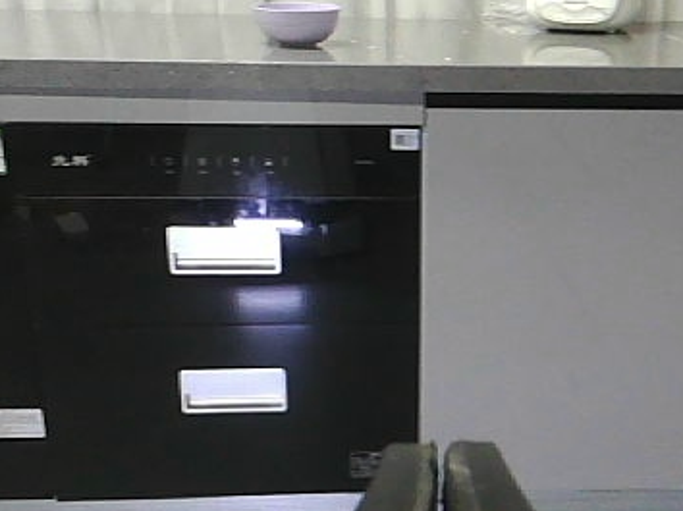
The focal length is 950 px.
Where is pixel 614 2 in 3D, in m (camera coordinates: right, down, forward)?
(0.475, -0.441, 1.641)

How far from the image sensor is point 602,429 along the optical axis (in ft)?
4.870

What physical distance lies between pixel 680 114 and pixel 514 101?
0.245m

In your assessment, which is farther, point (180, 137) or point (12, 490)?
point (12, 490)

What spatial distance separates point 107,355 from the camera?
1461mm

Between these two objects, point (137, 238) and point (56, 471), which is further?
point (56, 471)

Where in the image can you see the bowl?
(298, 20)

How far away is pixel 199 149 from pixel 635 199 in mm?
640

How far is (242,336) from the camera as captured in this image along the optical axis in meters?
1.437

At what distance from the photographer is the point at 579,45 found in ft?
5.052

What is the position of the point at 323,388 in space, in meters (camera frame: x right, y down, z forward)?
(-0.027, 0.204, 1.465)

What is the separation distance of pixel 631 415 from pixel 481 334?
0.940ft

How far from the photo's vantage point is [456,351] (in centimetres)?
143.7

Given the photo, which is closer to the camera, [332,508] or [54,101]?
[54,101]

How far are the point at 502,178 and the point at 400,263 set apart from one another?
194 millimetres

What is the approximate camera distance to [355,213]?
4.463 ft

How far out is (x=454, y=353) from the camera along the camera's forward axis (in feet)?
4.715

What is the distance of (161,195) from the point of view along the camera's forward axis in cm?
135.9
